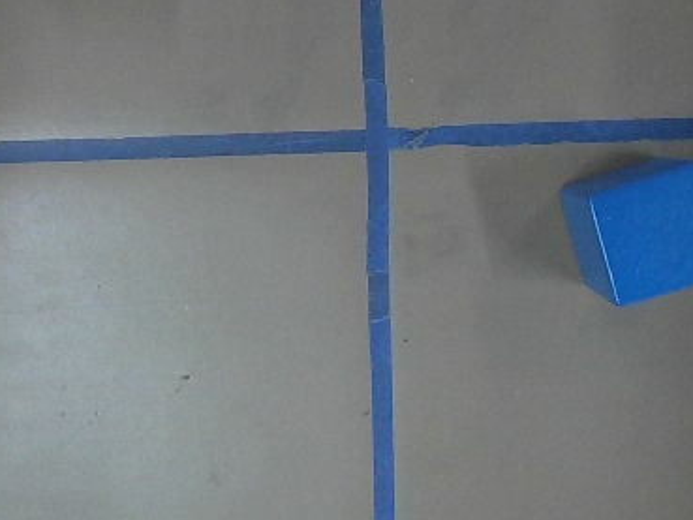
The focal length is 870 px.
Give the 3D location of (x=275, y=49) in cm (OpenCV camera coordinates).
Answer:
(-3.2, -9.4, 39.3)

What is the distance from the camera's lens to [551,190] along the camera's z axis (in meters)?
0.403

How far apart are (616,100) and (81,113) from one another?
9.53 inches

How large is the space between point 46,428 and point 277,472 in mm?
113

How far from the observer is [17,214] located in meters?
0.404

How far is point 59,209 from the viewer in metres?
0.403

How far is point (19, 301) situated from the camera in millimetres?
409

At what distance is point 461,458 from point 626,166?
158mm

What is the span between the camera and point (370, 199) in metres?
0.403

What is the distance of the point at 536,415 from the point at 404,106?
0.160m

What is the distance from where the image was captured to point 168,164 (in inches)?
15.76

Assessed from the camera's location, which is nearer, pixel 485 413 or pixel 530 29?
pixel 530 29

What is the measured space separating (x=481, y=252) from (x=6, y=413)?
23.9 cm

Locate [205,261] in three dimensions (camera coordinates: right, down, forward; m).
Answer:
(-0.066, 0.001, 0.407)

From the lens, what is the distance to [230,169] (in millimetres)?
401

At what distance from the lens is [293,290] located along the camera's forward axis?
1.342 feet

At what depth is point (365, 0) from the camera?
0.390 m

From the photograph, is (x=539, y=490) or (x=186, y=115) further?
(x=539, y=490)

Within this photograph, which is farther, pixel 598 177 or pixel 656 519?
pixel 656 519

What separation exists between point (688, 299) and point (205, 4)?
26.0 centimetres

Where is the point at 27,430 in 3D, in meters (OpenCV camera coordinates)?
(-0.154, 0.082, 0.419)
